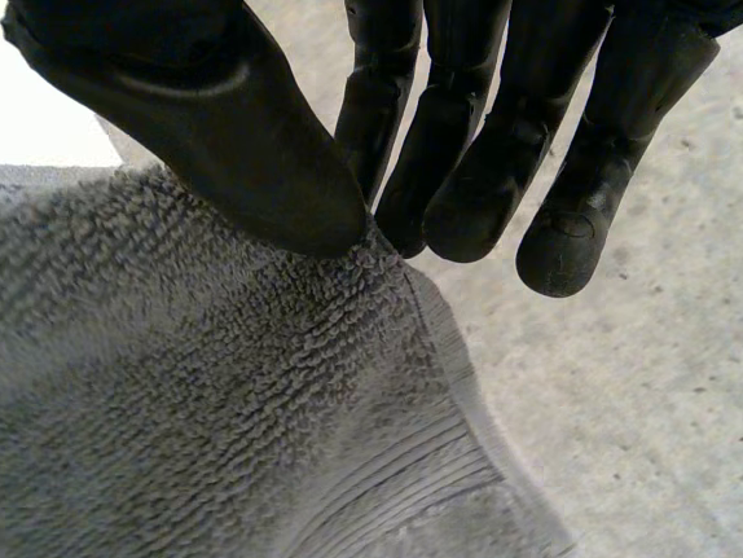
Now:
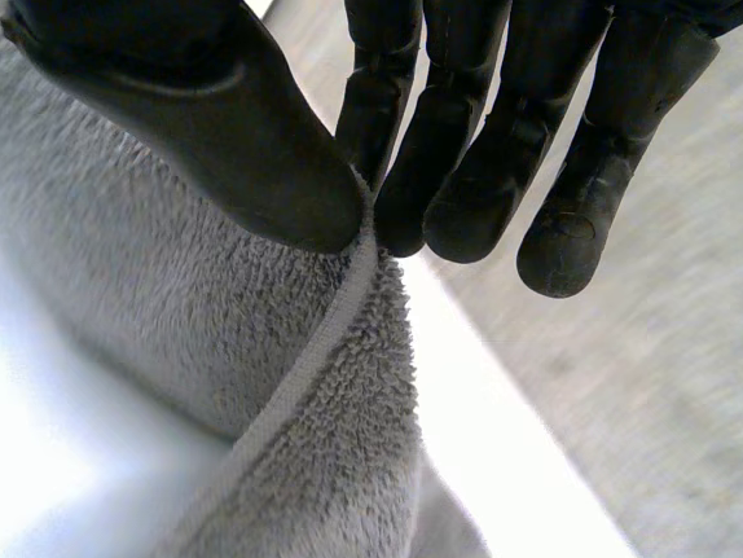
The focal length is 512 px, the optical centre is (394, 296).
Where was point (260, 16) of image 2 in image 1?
hidden
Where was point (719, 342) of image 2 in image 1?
[539, 437]
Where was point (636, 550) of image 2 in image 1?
out of view
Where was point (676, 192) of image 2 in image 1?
[492, 270]
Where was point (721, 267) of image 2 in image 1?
[538, 352]
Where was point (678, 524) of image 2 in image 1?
out of view
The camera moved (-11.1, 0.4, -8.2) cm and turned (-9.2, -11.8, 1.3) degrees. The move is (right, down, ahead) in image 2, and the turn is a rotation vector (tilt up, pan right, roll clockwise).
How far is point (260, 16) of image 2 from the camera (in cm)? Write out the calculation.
In image 1: hidden, so can't triangulate
Depth by eye: about 88.9 cm
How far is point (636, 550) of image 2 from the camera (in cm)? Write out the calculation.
In image 1: out of view, so can't triangulate
Depth by eye: about 61.3 cm
